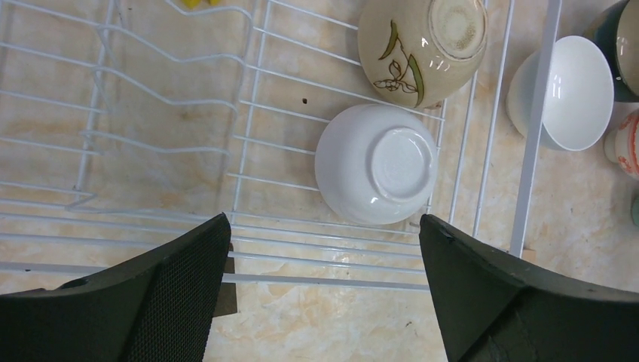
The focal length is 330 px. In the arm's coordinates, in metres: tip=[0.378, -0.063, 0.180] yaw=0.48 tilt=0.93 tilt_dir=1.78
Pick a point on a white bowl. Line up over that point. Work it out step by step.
White bowl: pixel (376, 156)
Going straight down, the gripper lands at: (266, 204)
Offset right in the image ≈ 0.069 m
Offset up in the image ≈ 0.040 m
Image right, in the arm's axes = (cos(yaw), sin(yaw)) = (cos(0.48), sin(0.48)) = (0.887, 0.462)
Image up, in the arm's axes = (-sin(yaw), cos(yaw)) = (-0.462, 0.887)
Move = offset right × image right + offset up × image up = 0.069 × (0.887, 0.462) + 0.040 × (-0.462, 0.887) = (0.043, 0.067) m
Target = tip + move = (0.378, -0.063) + (0.043, 0.067) = (0.421, 0.004) m
Length of the move = √(0.043² + 0.067²) = 0.080 m
Lined up to begin with (within 0.02 m)? 0.080 ≥ 0.02, so no
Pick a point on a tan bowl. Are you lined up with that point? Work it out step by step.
Tan bowl: pixel (422, 50)
Going straight down, the gripper lands at: (266, 204)
Offset right in the image ≈ 0.105 m
Offset up in the image ≈ 0.122 m
Image right, in the arm's axes = (cos(yaw), sin(yaw)) = (cos(0.48), sin(0.48)) = (0.887, 0.462)
Image up, in the arm's axes = (-sin(yaw), cos(yaw)) = (-0.462, 0.887)
Move = offset right × image right + offset up × image up = 0.105 × (0.887, 0.462) + 0.122 × (-0.462, 0.887) = (0.037, 0.157) m
Target = tip + move = (0.378, -0.063) + (0.037, 0.157) = (0.415, 0.094) m
Length of the move = √(0.037² + 0.157²) = 0.161 m
Lined up (within 0.02 m)? 0.161 ≥ 0.02, so no
